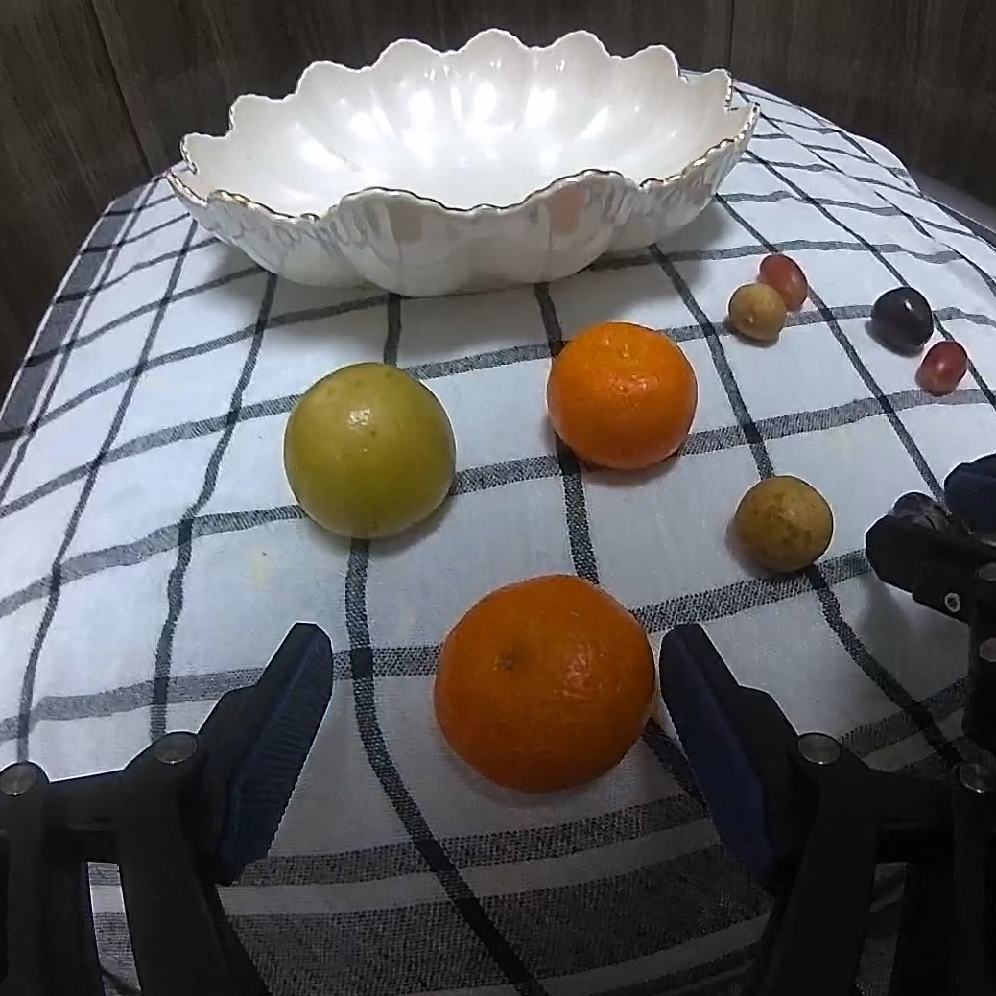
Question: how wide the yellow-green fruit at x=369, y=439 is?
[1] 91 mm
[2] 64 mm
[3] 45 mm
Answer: [3]

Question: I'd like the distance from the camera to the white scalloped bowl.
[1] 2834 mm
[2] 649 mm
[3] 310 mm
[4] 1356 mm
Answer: [3]

